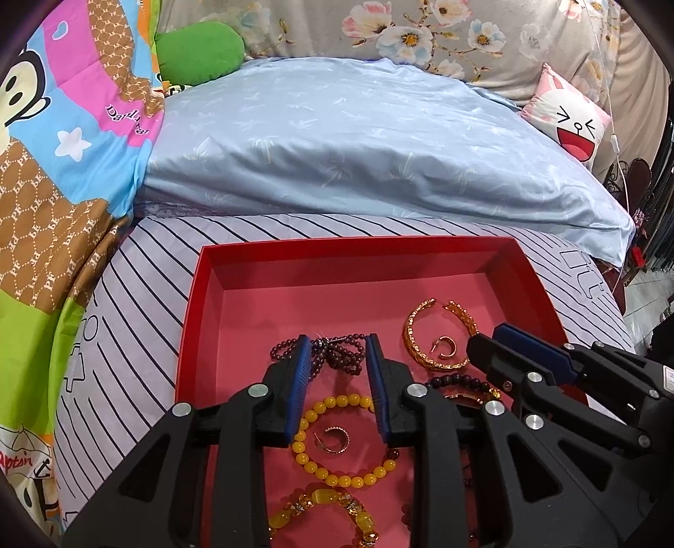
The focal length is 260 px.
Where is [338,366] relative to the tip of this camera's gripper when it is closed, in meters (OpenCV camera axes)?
(0.001, 0.023, 0.026)

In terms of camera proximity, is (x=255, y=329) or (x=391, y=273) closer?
(x=255, y=329)

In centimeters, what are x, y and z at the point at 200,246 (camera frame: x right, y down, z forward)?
(-12.5, -2.5, 21.4)

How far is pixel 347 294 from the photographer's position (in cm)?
19.1

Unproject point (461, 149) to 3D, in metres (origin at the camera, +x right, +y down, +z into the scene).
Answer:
(0.180, -0.181, 0.316)

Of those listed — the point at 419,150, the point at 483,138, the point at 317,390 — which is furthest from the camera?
the point at 483,138

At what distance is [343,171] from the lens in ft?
0.973

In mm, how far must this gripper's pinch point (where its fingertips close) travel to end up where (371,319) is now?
56

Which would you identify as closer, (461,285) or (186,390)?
(186,390)

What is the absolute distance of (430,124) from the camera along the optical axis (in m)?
0.367

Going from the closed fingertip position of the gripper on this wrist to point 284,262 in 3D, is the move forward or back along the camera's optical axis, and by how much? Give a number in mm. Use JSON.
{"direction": "forward", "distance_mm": 39}

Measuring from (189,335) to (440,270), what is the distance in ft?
0.605

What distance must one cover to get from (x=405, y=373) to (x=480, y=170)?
1.062 ft

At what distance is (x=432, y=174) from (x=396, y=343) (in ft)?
0.761

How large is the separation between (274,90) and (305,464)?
59.6 centimetres

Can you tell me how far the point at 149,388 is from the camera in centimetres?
13.3

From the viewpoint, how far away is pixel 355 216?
0.255 m

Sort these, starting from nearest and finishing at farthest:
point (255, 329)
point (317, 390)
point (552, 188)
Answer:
point (317, 390) → point (255, 329) → point (552, 188)

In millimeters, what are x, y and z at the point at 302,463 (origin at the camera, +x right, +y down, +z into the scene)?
(-20, 106, 116)

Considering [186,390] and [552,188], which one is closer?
[186,390]

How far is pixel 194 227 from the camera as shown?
228 millimetres

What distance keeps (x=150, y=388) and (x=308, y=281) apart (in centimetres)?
14.4

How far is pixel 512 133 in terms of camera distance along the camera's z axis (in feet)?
1.520

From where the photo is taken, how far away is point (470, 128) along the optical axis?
0.402 m

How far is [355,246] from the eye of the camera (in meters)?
0.168

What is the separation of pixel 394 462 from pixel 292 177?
0.301 m

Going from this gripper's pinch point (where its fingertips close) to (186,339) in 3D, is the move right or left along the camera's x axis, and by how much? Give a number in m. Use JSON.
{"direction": "left", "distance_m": 0.078}
